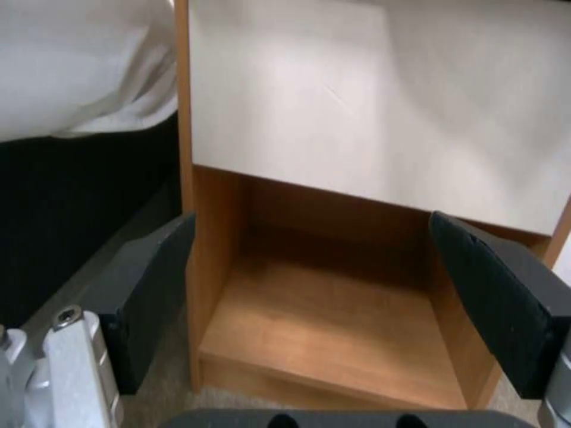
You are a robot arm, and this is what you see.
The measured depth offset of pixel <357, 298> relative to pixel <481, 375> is 5.9 inches.
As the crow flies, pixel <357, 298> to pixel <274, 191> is 9.5 inches.
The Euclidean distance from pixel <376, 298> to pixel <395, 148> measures 12.1 inches.
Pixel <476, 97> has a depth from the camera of 9.4 inches.
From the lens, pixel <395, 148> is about 10.4 inches away.
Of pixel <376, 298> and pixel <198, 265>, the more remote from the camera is pixel <376, 298>.
